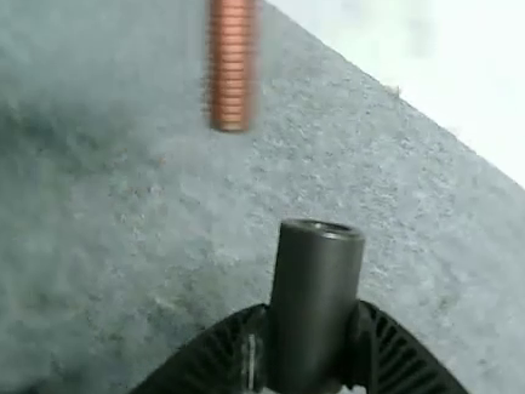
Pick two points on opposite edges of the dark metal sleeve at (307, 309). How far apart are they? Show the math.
Physical size ≈ 1.9 cm
Opposite edges: (269, 303), (351, 316)
Size in the image = √((351 − 269)² + (316 − 303)²) = 83 px
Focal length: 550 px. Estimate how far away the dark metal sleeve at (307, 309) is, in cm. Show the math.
Distance = focal length × physical size / size in the image = 550 × 1.9 / 83 = 12.6 cm
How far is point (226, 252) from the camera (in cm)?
26.0
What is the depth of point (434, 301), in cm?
30.1
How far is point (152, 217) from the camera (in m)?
0.257
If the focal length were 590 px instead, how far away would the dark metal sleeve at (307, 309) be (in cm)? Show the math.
Distance = focal length × physical size / size in the image = 590 × 1.9 / 83 = 13.5 cm
